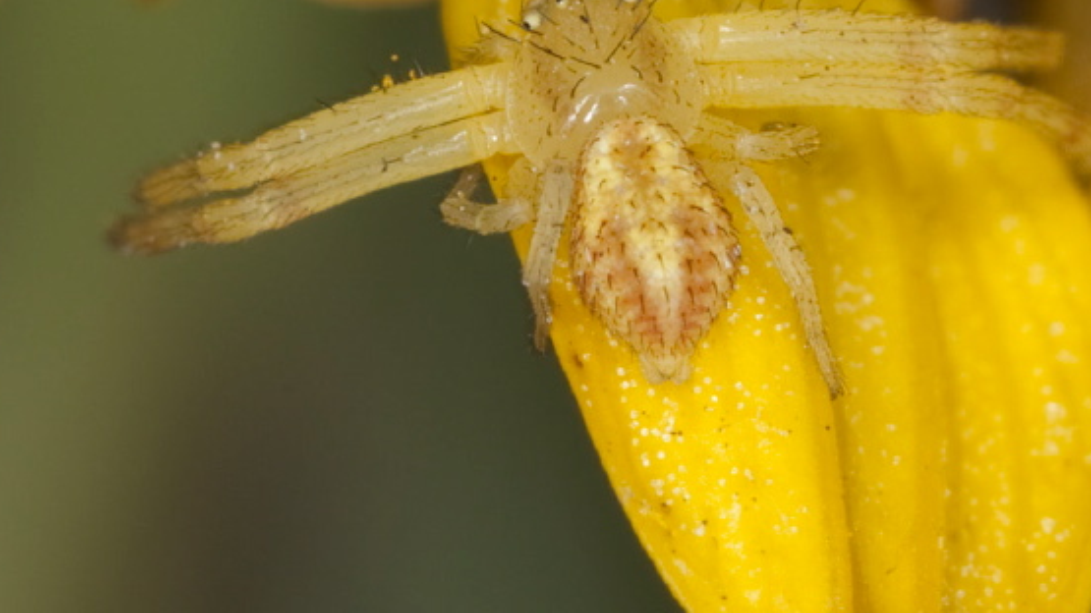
From the lens, the spider @ <616, 146> is about 4.7 cm away.
The segment joining the point at <1064, 268> and the spider @ <616, 146> has a length of 0.6 cm.
The 3D distance between the point at <386, 307> and the point at <348, 169> comes to 0.3 cm.
Looking through the camera, the point at <386, 307> is about 5.0 cm away.
The range from the camera to the point at <1064, 268> is 4.5 cm.
From where the picture was taken, the point at <348, 169> is about 4.8 cm away.
